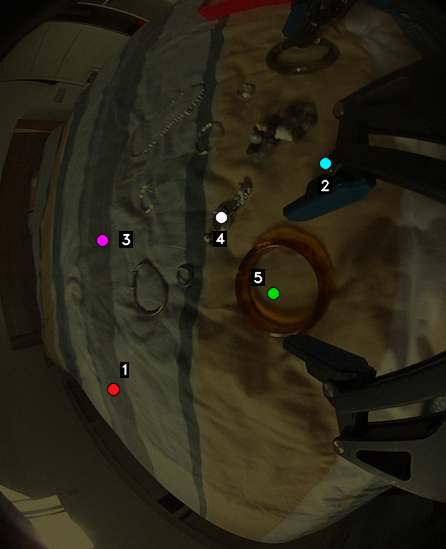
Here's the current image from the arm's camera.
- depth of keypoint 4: 18.2 centimetres
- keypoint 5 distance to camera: 15.9 centimetres
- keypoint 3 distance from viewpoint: 33.0 centimetres
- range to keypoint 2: 7.2 centimetres
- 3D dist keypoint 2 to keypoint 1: 58.8 centimetres
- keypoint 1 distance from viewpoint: 42.0 centimetres
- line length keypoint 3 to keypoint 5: 32.7 centimetres
